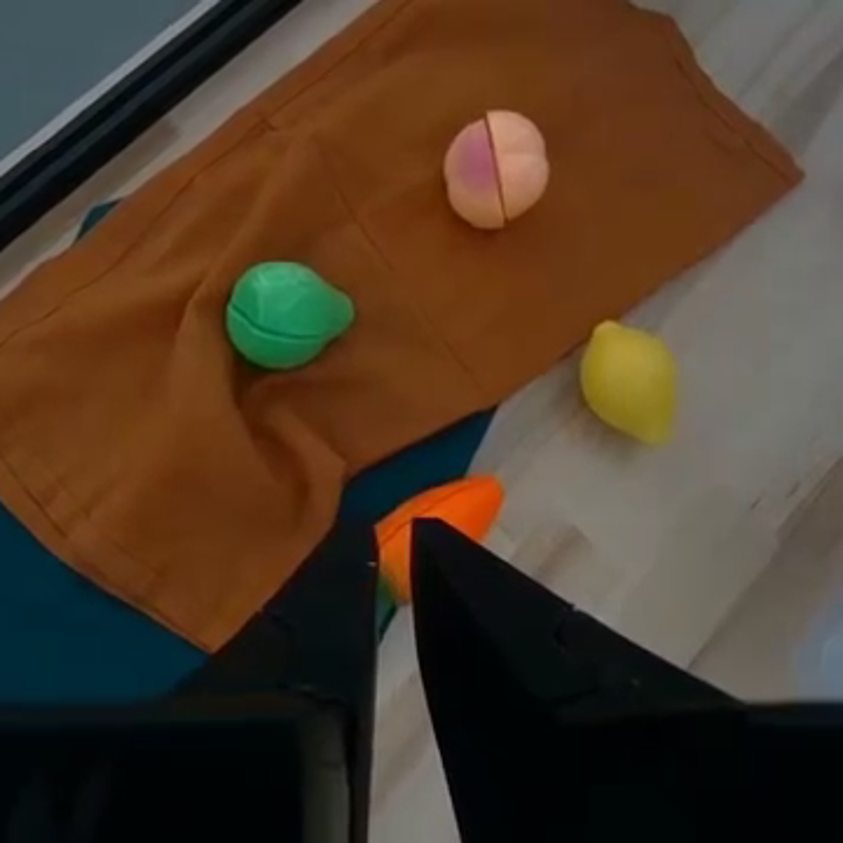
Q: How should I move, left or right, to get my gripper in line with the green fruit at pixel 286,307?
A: left
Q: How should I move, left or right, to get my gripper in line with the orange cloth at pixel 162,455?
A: left
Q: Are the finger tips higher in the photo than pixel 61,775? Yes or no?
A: yes
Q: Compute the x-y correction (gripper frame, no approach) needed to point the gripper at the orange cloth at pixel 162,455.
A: 8.4 centimetres to the left and 7.2 centimetres down
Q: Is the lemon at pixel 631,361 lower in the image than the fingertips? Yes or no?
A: no
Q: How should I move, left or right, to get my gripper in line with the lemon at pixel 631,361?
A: right
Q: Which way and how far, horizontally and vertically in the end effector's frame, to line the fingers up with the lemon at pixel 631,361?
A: 13.0 centimetres to the right and 3.5 centimetres down
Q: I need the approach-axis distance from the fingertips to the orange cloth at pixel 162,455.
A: 22.0 centimetres
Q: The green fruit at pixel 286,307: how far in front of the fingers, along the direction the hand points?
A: 24.4 centimetres
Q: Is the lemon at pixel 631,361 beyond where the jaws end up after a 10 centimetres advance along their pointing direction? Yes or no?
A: yes
